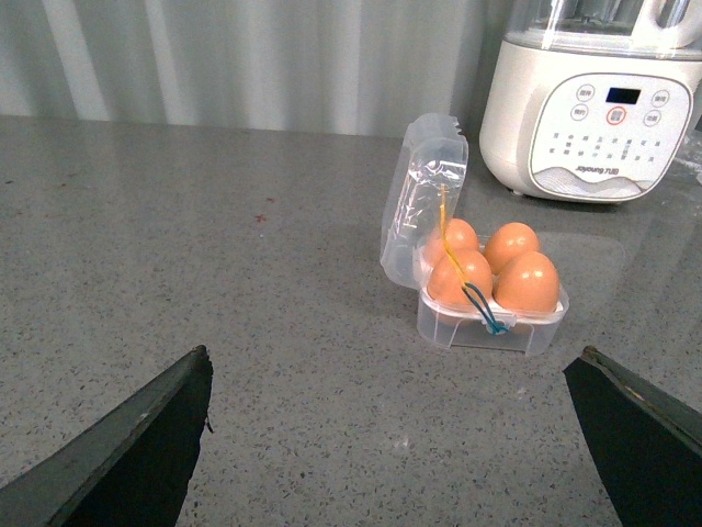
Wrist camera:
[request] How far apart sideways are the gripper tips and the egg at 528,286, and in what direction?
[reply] right by 10.4 centimeters
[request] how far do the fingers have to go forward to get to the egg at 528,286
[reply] 15.7 centimeters
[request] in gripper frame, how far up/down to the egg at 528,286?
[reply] down by 7.7 centimeters
